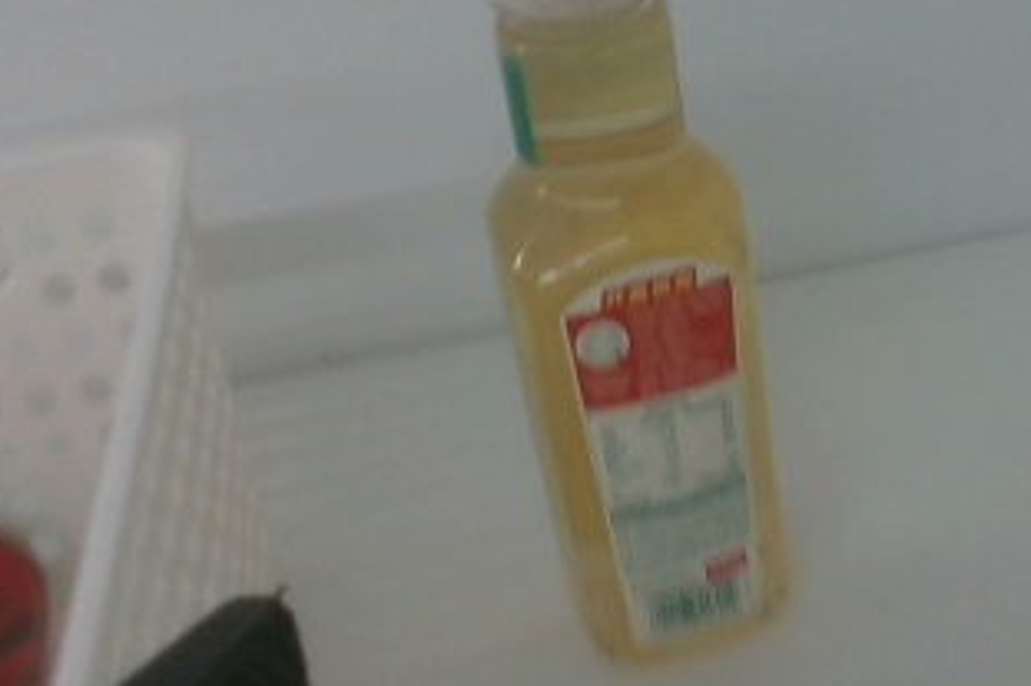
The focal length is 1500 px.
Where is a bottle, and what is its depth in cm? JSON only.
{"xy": [621, 236], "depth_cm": 35.6}
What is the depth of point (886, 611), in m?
0.436
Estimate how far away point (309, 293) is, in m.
0.558
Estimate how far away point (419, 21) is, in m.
0.507
